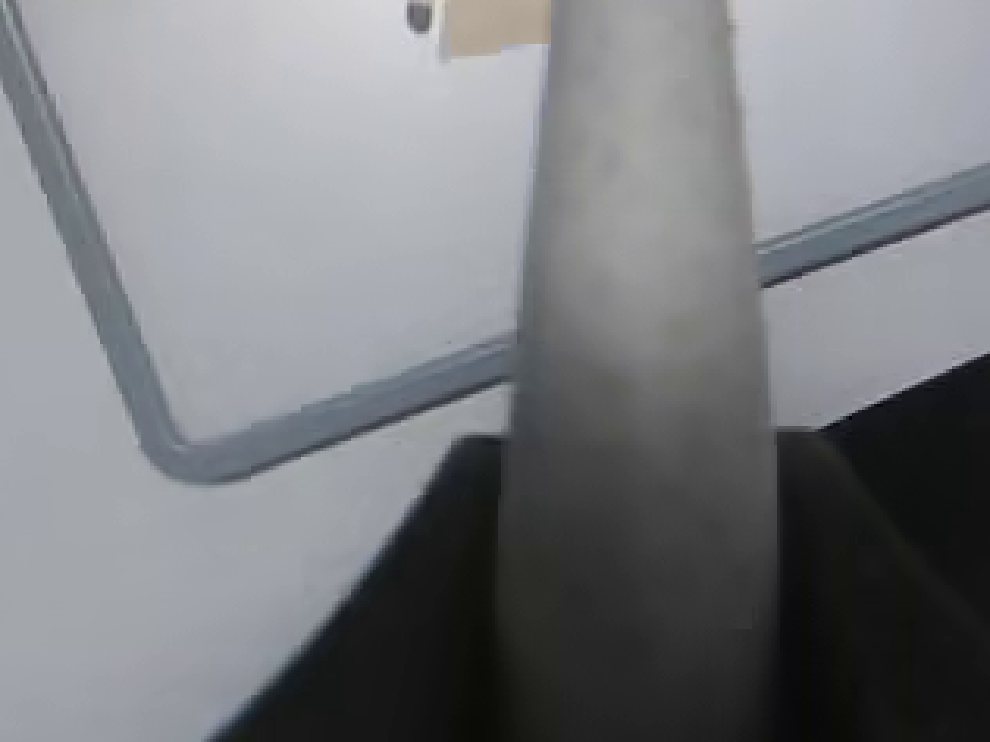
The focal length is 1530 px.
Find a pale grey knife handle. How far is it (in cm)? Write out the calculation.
Pixel: (640, 464)
Endpoints: (515, 411), (769, 411)
Size in the image = 769 - 515 = 254 px
Real size ≈ 1.7 cm
Depth = focal length * real size / size in the image = 1530 * 1.7 / 254 = 10.2 cm
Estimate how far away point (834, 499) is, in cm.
10.4
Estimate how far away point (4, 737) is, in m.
0.32
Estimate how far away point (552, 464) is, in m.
0.10
